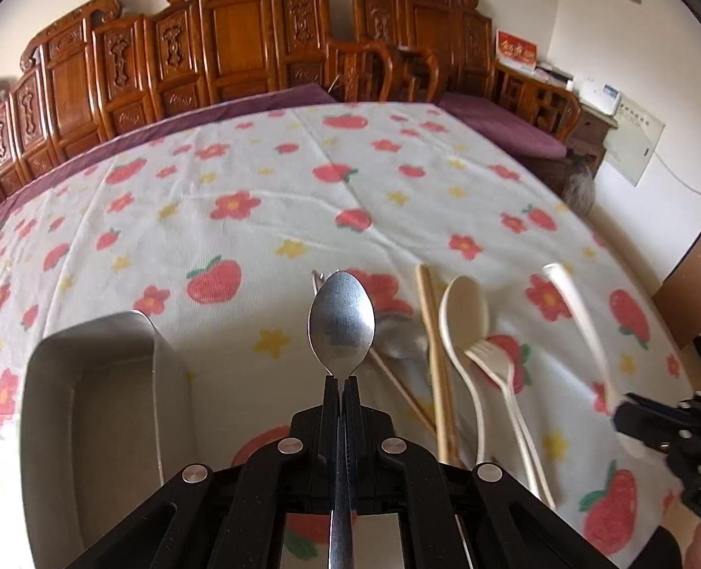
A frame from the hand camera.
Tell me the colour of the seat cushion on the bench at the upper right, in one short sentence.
The seat cushion is purple.
Is the flowered tablecloth at (252, 190) or is the surface at (374, 523) the farther one from the camera?
flowered tablecloth at (252, 190)
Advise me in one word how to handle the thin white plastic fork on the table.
Gently
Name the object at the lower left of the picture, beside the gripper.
a metal container
